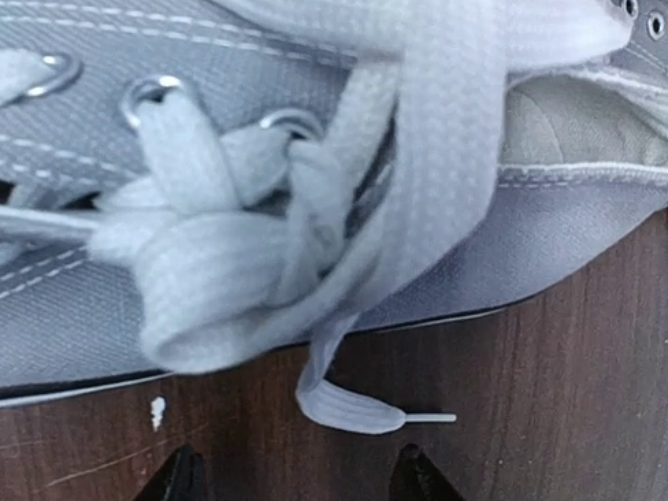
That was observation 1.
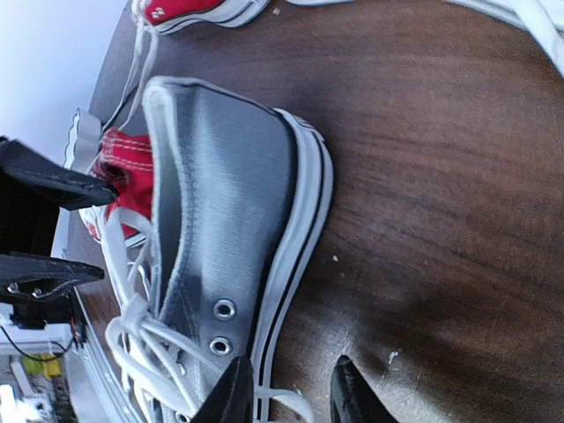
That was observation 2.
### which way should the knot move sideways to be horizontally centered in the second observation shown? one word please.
right

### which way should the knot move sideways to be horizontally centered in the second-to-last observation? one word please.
right

